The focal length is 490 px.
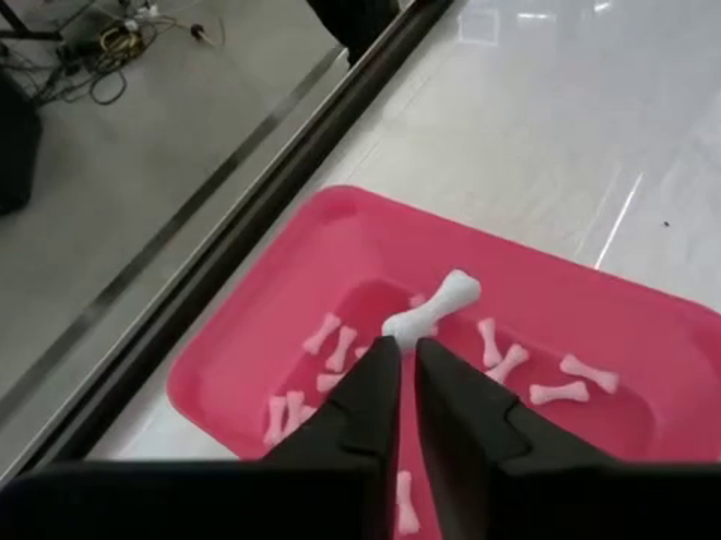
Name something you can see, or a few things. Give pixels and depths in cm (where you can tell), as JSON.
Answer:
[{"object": "small white bone", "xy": [433, 305]}, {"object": "pink bin", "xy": [660, 381], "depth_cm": 19.5}]

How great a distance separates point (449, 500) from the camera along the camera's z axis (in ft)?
0.248

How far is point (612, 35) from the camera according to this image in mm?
349

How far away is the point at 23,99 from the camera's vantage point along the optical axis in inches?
85.31

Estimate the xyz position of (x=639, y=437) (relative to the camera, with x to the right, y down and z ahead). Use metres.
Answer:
(0.117, 0.070, 0.201)

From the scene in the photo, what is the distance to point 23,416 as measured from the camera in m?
1.338

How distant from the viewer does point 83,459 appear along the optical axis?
261 millimetres

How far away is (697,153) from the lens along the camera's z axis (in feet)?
0.903

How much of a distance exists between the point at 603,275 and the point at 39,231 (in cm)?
206.2

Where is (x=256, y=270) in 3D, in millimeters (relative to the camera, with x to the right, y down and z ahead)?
(-47, 0, 219)

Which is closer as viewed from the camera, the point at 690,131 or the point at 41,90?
the point at 690,131

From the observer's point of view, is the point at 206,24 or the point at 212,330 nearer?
the point at 212,330

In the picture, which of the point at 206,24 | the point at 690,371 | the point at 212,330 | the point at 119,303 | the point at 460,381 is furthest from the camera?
the point at 206,24

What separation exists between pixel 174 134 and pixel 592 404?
2.000 m

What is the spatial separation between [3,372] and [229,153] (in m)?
0.996

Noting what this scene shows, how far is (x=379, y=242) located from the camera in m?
0.248

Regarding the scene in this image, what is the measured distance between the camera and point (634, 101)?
0.309m

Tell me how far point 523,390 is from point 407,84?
0.252 metres
